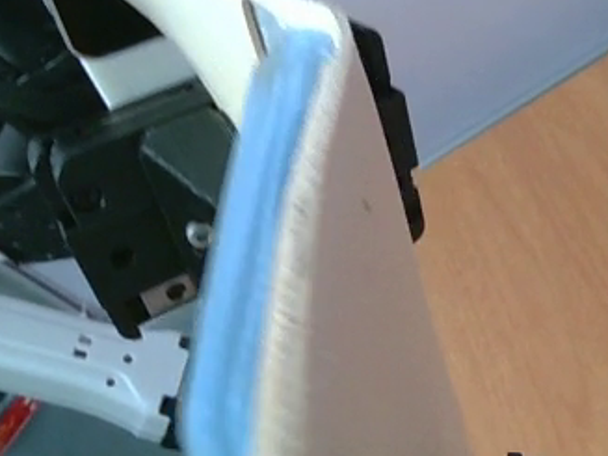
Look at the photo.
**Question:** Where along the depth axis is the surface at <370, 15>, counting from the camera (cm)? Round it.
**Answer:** 68cm

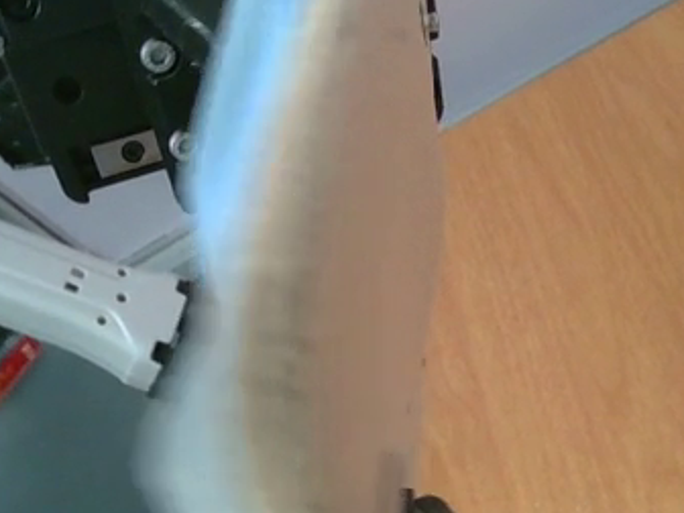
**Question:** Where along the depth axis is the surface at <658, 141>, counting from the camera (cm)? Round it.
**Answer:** 57cm

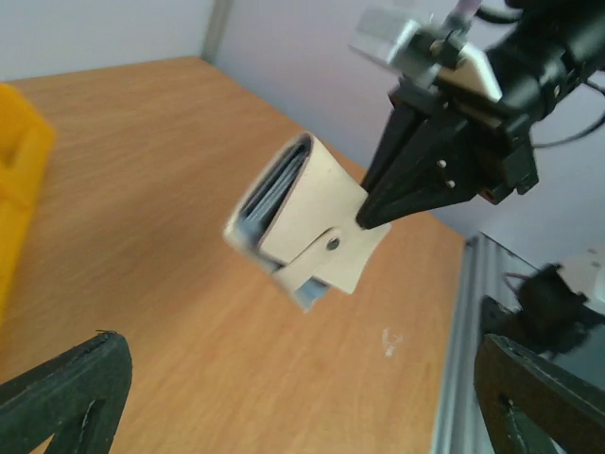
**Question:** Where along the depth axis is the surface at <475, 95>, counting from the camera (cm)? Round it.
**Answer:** 21cm

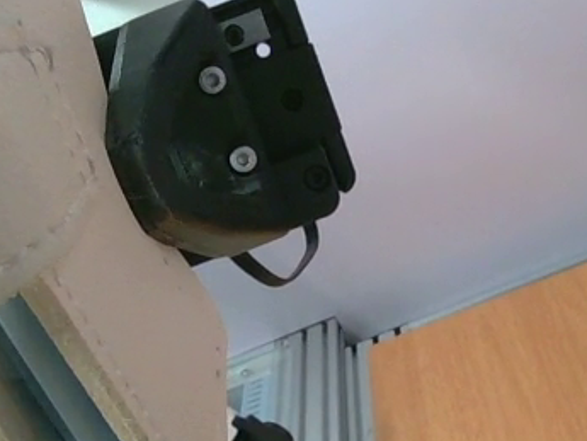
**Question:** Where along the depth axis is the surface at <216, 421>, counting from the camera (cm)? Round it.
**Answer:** 10cm

